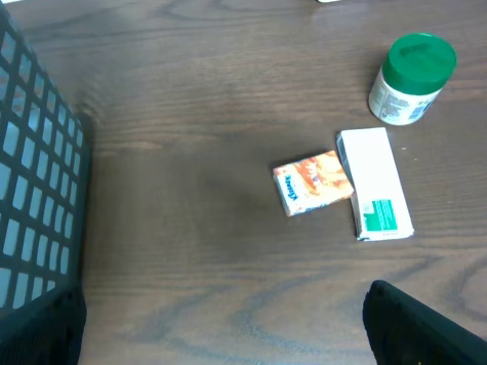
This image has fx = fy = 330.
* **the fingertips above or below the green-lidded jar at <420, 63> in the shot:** Below
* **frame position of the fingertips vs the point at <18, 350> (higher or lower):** Higher
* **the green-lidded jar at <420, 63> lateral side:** Right
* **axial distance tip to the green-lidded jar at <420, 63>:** 11 inches
